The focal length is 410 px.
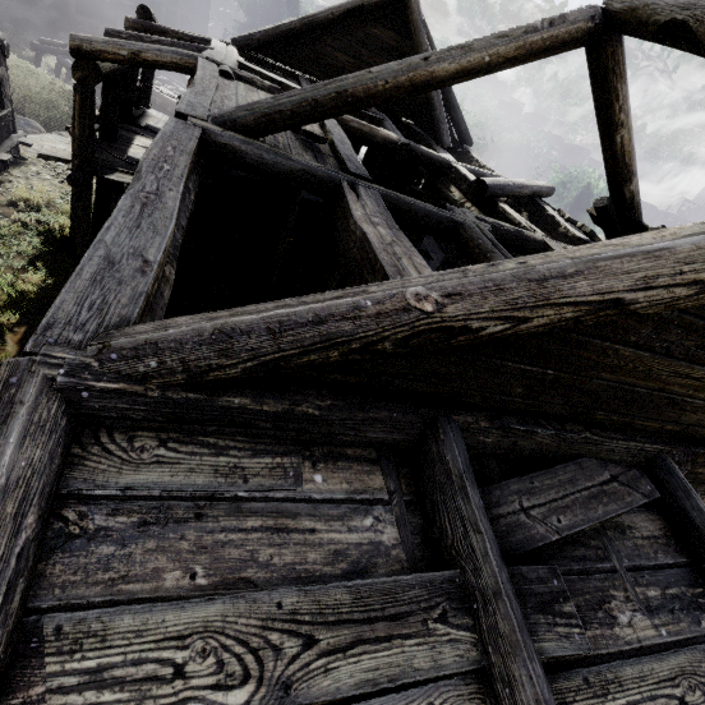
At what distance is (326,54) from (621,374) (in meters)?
13.9

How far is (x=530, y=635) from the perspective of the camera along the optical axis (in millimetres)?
1990

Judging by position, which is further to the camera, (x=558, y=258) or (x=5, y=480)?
(x=558, y=258)

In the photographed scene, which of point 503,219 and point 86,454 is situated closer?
point 86,454

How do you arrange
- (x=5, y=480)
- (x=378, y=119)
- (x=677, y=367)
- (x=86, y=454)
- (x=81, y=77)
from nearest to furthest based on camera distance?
(x=5, y=480) < (x=86, y=454) < (x=677, y=367) < (x=81, y=77) < (x=378, y=119)

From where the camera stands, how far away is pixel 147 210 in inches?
119

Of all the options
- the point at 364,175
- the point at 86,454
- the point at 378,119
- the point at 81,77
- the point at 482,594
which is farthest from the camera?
the point at 378,119

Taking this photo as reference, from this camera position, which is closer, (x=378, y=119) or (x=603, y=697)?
(x=603, y=697)

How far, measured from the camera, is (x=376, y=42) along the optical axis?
12721 millimetres

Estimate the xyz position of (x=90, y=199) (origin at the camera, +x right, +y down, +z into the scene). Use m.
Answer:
(-6.48, -3.76, 9.99)

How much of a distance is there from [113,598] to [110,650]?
172 mm

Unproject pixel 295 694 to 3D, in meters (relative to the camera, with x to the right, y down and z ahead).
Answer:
(-0.22, 1.32, 1.57)

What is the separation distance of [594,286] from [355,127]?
9547 millimetres

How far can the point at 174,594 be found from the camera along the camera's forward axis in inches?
65.3

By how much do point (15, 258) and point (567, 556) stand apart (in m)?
12.8

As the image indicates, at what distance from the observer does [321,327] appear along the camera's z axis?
195 centimetres

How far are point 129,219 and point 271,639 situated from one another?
2.72m

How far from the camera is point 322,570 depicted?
1947mm

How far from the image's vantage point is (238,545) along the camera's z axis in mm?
1865

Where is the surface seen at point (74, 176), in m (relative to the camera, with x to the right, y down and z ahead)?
(-6.38, -4.03, 9.29)

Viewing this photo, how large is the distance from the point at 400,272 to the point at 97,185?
39.1ft

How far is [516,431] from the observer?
2879 millimetres

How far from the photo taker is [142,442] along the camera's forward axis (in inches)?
76.8
